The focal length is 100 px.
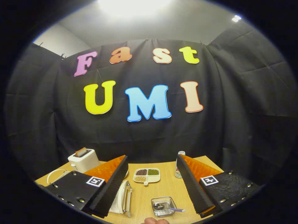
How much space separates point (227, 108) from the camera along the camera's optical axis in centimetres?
68.4

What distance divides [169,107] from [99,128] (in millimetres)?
596

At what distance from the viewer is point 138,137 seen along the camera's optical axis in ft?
2.498

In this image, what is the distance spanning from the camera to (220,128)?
72.8 centimetres

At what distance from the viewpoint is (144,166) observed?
0.607 m

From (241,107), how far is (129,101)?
91.2cm

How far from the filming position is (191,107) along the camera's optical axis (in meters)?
0.772

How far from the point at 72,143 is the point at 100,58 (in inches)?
37.93

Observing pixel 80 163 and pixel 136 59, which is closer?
pixel 80 163

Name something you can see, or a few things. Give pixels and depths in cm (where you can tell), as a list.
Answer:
- small bottle (178, 174)
- wooden table (166, 189): 34.6 cm
- white toaster (83, 159): 44.1 cm
- small wire basket (164, 206)

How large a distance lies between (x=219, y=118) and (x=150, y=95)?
637 millimetres

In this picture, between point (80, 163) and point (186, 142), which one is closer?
point (80, 163)

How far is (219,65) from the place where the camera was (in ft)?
2.303

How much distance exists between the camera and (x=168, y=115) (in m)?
0.773

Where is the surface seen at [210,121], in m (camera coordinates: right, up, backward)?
(0.528, -0.089, -0.762)

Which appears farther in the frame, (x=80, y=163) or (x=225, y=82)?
(x=225, y=82)

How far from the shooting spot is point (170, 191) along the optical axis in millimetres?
325

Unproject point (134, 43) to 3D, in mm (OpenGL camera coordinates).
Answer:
(-152, 790, -791)
